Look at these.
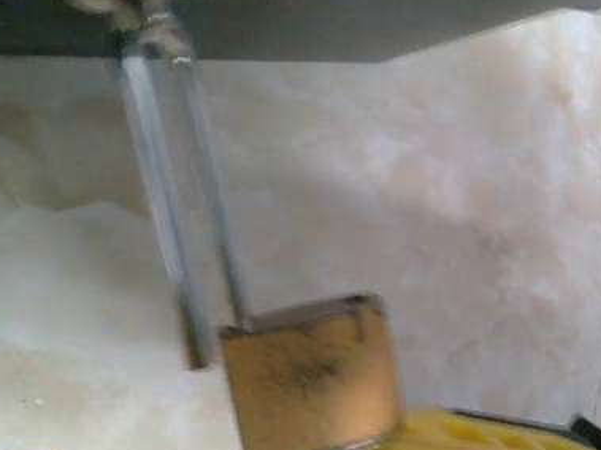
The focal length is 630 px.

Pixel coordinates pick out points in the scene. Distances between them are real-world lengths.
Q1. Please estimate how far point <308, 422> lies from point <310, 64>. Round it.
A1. 11 cm

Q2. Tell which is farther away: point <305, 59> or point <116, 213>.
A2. Point <305, 59>

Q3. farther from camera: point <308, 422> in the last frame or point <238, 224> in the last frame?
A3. Point <238, 224> in the last frame

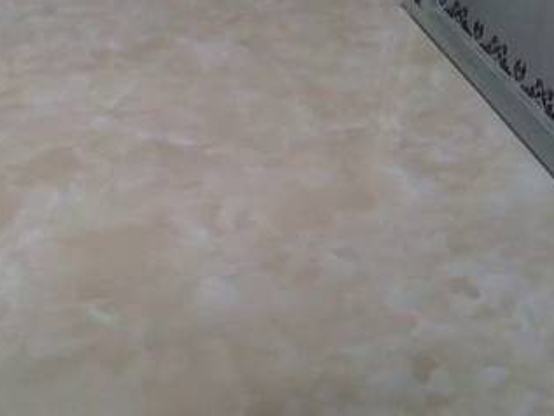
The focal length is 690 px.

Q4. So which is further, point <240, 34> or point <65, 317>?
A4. Point <240, 34>

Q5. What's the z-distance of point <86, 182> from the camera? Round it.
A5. 35 cm

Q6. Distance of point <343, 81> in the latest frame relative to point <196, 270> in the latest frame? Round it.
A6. 17 cm

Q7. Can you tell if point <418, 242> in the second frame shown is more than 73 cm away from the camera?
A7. Nope

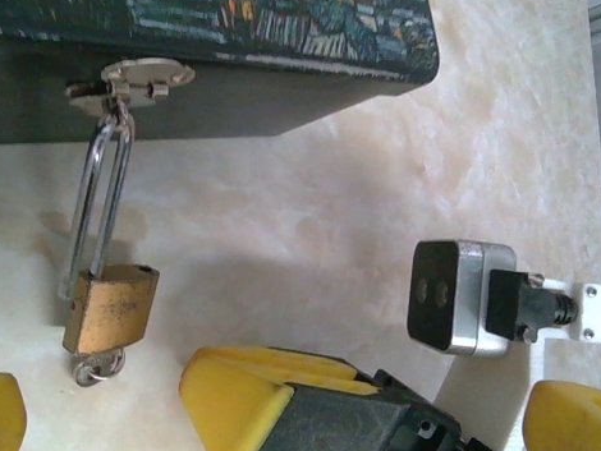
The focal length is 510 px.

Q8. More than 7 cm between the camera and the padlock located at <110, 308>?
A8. Yep

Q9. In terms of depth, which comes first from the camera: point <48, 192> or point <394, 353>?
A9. Point <48, 192>

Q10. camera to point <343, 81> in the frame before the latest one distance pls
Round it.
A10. 42 cm

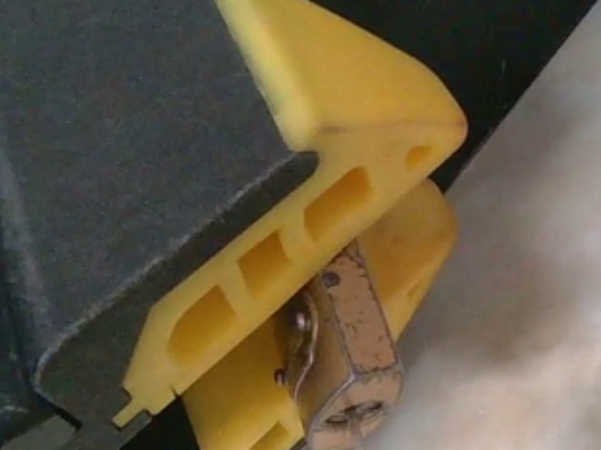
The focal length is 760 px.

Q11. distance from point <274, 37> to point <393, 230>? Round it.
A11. 5 cm

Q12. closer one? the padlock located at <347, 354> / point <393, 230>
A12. The padlock located at <347, 354>

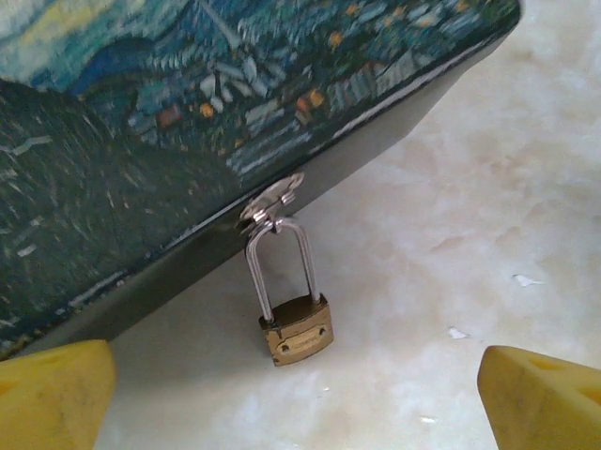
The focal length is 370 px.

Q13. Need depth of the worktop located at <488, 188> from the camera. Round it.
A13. 21 cm

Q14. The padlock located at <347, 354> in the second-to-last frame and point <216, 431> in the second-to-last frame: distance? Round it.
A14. 3 cm

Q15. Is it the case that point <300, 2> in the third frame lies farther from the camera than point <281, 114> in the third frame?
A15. Nope

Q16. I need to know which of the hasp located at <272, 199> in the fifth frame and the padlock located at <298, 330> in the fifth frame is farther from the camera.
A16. The padlock

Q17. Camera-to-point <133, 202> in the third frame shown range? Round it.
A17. 19 cm

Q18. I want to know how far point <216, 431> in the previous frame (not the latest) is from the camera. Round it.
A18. 12 cm

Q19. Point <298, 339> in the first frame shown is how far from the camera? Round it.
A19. 10 cm

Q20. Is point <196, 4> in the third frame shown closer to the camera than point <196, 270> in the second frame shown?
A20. Yep

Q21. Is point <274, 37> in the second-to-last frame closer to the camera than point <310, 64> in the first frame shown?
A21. Yep

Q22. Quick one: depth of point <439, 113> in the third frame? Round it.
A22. 36 cm

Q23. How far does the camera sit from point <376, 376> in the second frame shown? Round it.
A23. 27 cm

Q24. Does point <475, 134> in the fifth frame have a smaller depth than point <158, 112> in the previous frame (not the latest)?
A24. Nope

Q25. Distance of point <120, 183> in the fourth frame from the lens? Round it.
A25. 9 cm

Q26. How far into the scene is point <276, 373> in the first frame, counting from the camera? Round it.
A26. 10 cm

